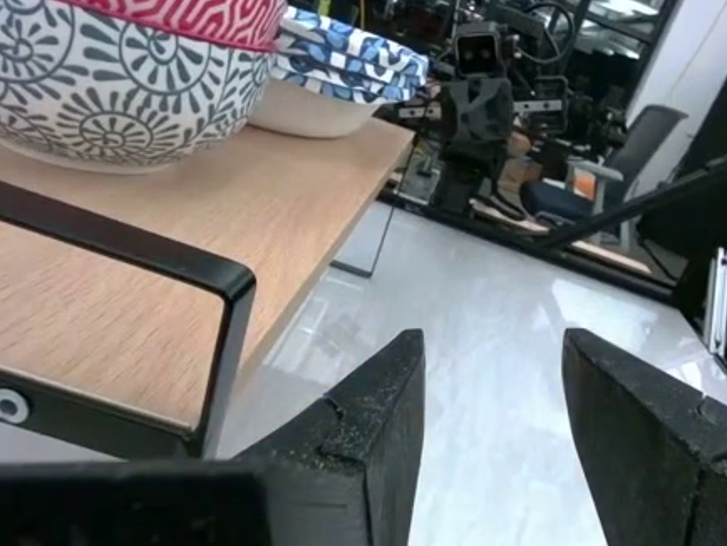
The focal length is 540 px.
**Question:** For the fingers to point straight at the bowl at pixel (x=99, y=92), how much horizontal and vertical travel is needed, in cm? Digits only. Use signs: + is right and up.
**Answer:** -11.2, +4.8

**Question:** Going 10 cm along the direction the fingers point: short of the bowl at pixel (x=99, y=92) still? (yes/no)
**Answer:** no

